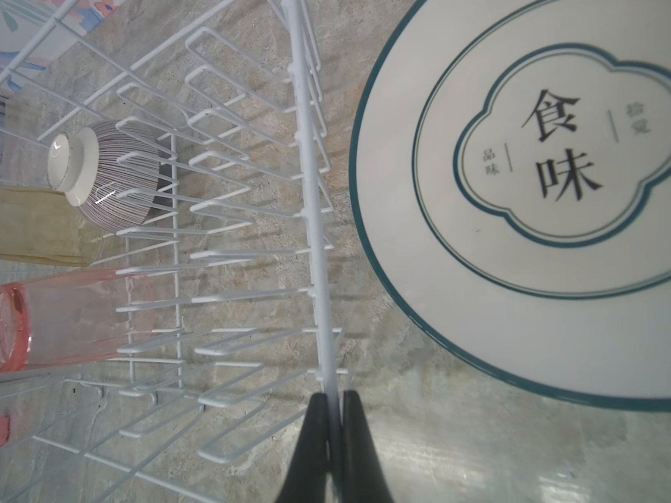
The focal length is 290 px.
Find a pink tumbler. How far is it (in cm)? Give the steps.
Pixel: (54, 322)
Edge pixels: (64, 274), (75, 363)
Span in the image = sqrt((75 - 64)**2 + (363 - 274)**2) = 90 px
Real span ~ 6.7 cm
Depth = focal length * real span / span in the image = 290 * 6.7 / 90 = 21.6 cm
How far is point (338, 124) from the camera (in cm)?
22.5
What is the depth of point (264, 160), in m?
0.257
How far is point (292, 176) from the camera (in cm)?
24.0
